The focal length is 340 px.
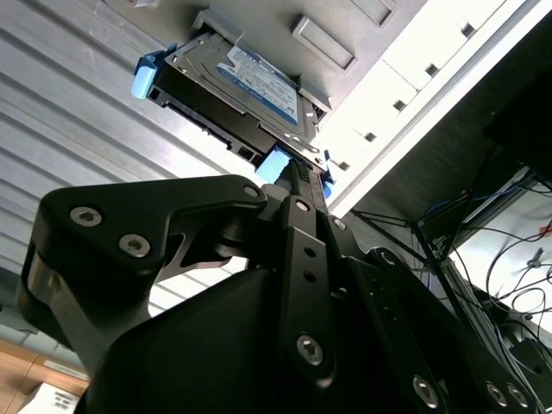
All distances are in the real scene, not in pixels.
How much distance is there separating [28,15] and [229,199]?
31.5 cm

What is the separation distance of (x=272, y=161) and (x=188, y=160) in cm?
19.9

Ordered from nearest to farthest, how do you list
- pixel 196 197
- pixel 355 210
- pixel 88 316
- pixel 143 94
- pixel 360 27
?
pixel 88 316 < pixel 196 197 < pixel 143 94 < pixel 360 27 < pixel 355 210

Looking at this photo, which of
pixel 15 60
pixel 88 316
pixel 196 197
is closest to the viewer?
pixel 88 316

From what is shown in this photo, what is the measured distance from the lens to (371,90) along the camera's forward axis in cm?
31.5

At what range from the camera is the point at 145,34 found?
0.29m

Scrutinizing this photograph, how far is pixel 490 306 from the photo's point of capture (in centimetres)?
141.8

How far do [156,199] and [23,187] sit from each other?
38.5 centimetres

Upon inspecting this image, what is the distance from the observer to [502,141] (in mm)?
1079

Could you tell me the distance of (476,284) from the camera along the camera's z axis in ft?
4.45

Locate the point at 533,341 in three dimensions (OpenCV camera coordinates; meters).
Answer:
(1.049, 0.557, 1.371)

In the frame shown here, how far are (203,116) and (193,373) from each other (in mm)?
140

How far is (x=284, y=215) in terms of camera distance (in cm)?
11.1

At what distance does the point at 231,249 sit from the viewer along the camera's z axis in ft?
0.37

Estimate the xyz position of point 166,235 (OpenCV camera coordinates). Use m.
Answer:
(-0.025, 0.007, 0.079)

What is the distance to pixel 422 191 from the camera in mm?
1283

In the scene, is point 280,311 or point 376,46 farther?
point 376,46

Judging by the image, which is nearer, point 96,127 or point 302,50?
point 302,50

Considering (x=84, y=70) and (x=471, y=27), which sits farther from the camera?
(x=84, y=70)

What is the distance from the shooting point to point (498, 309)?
1.43 meters

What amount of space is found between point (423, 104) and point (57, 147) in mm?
370

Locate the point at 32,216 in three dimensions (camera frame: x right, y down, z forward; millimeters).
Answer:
(-287, 13, 399)

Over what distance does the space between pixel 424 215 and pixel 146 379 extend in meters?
1.38
